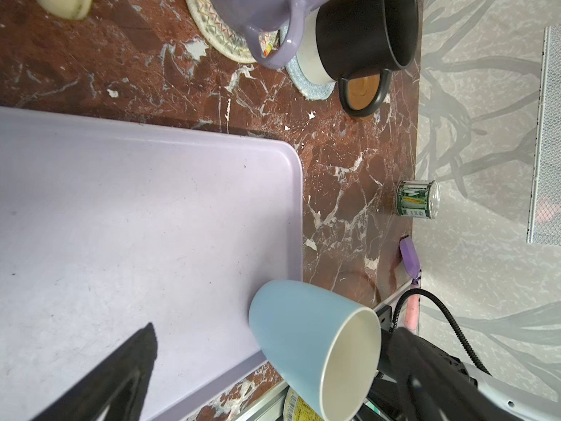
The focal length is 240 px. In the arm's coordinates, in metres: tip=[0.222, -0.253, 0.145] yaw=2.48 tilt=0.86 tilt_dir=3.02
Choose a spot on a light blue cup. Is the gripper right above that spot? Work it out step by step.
Light blue cup: pixel (315, 332)
Where the gripper would land: (152, 263)
Error right in the picture ≈ 0.083 m
Error up in the picture ≈ -0.047 m
Picture right, in the arm's axes = (cos(yaw), sin(yaw)) = (cos(2.48), sin(2.48)) = (-0.789, 0.614)
Picture up, in the arm's axes = (-sin(yaw), cos(yaw)) = (-0.614, -0.789)
Move = error right × picture right + error up × picture up = 0.083 × (-0.789, 0.614) + (-0.047) × (-0.614, -0.789) = (-0.037, 0.088) m
Goal = tip + move = (0.222, -0.253) + (-0.037, 0.088) = (0.185, -0.165) m
Length of the move = √((-0.037)² + 0.088²) = 0.095 m
Lined up (within 0.02 m)? 0.095 ≥ 0.02, so no
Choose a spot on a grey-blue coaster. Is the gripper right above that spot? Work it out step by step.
Grey-blue coaster: pixel (313, 91)
Where the gripper would land: (152, 263)
Error right in the picture ≈ 0.192 m
Error up in the picture ≈ 0.165 m
Picture right, in the arm's axes = (cos(yaw), sin(yaw)) = (cos(2.48), sin(2.48)) = (-0.789, 0.614)
Picture up, in the arm's axes = (-sin(yaw), cos(yaw)) = (-0.614, -0.789)
Move = error right × picture right + error up × picture up = 0.192 × (-0.789, 0.614) + 0.165 × (-0.614, -0.789) = (-0.253, -0.012) m
Goal = tip + move = (0.222, -0.253) + (-0.253, -0.012) = (-0.031, -0.265) m
Length of the move = √((-0.253)² + (-0.012)²) = 0.253 m
Lined up (within 0.02 m)? 0.253 ≥ 0.02, so no
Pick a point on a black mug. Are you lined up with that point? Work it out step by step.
Black mug: pixel (361, 31)
Where the gripper would land: (152, 263)
Error right in the picture ≈ 0.150 m
Error up in the picture ≈ 0.183 m
Picture right, in the arm's axes = (cos(yaw), sin(yaw)) = (cos(2.48), sin(2.48)) = (-0.789, 0.614)
Picture up, in the arm's axes = (-sin(yaw), cos(yaw)) = (-0.614, -0.789)
Move = error right × picture right + error up × picture up = 0.150 × (-0.789, 0.614) + 0.183 × (-0.614, -0.789) = (-0.231, -0.052) m
Goal = tip + move = (0.222, -0.253) + (-0.231, -0.052) = (-0.009, -0.305) m
Length of the move = √((-0.231)² + (-0.052)²) = 0.237 m
Lined up (within 0.02 m)? 0.237 ≥ 0.02, so no
